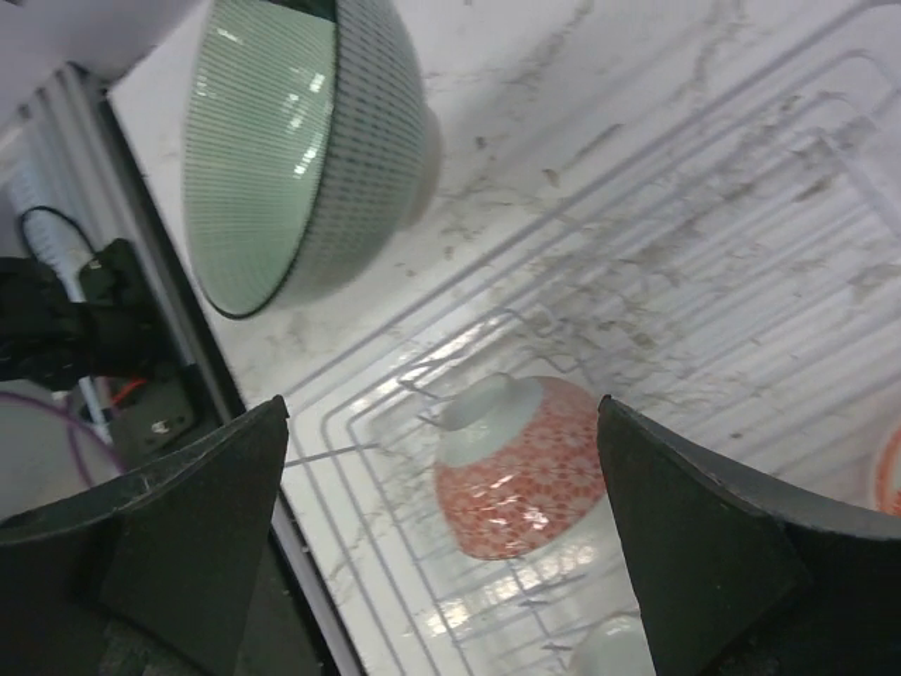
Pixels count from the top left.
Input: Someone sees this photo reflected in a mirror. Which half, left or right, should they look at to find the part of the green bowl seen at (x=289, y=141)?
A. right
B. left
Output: A. right
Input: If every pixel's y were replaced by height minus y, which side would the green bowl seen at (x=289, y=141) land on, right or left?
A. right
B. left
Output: B. left
